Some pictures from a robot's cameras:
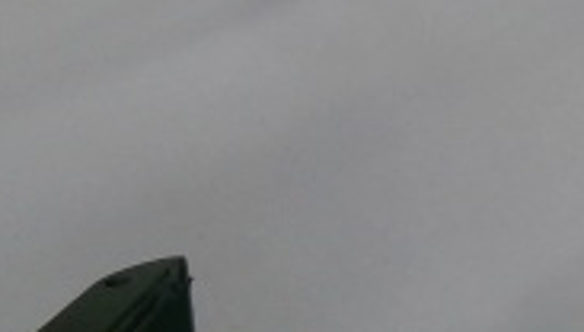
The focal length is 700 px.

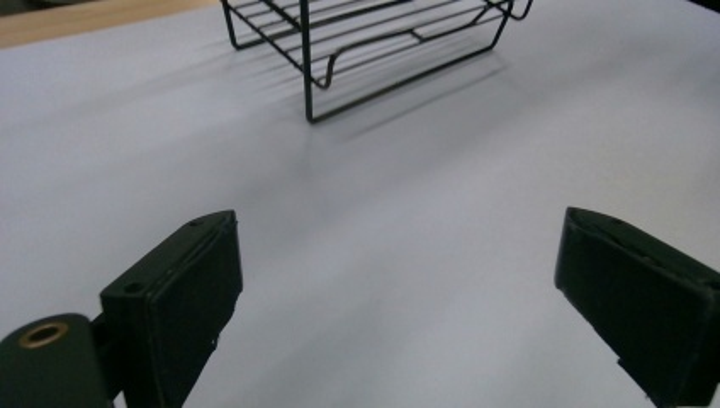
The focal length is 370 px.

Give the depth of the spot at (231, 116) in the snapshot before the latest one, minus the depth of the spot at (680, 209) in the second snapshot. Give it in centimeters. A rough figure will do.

-5cm

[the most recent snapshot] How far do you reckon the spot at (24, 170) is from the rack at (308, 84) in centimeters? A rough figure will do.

16cm

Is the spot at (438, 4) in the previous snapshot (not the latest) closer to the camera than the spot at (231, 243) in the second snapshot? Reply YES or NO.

NO

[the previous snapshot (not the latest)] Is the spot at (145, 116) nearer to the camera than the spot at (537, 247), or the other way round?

the spot at (537, 247)

